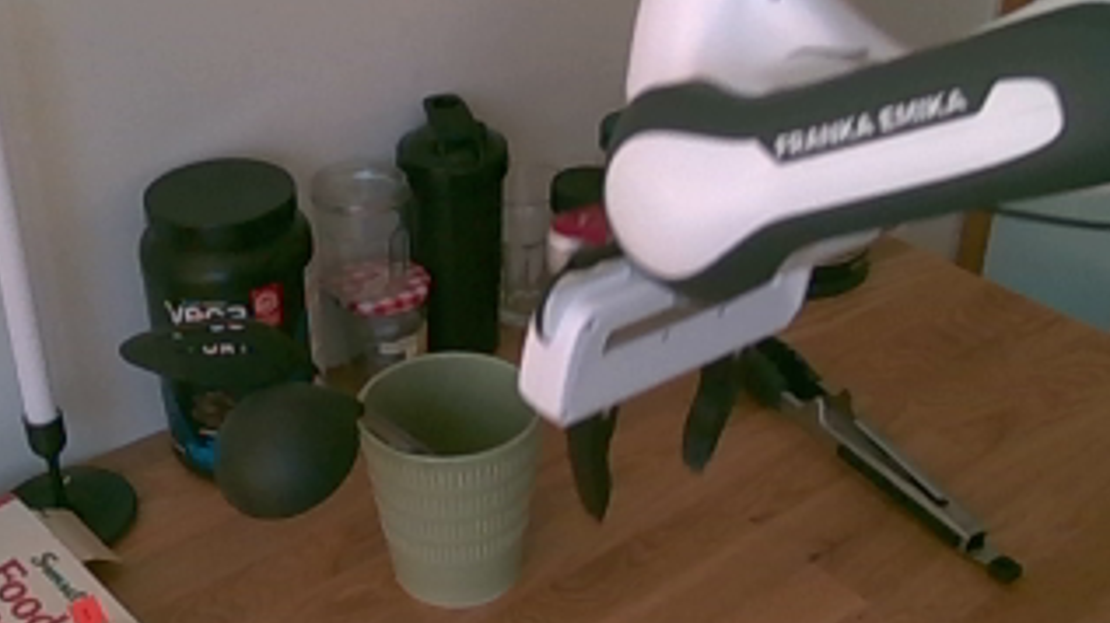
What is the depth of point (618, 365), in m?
0.76
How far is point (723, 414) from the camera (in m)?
0.86
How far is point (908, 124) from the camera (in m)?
0.51
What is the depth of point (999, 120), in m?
0.48
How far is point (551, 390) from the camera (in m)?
0.75
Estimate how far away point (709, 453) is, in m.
0.88
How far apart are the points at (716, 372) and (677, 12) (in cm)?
25.7
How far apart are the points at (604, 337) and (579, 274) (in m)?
0.04
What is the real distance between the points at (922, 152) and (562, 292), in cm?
25.5
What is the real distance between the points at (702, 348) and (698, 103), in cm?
25.6
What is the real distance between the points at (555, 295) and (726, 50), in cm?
15.3
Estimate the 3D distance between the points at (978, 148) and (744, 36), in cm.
19.7
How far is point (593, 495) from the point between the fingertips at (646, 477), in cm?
5.0
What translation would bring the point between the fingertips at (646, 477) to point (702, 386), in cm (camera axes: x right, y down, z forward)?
3.4, -5.7, -0.5
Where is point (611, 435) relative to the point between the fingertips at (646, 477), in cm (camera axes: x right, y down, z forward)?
-2.9, -3.3, -6.3
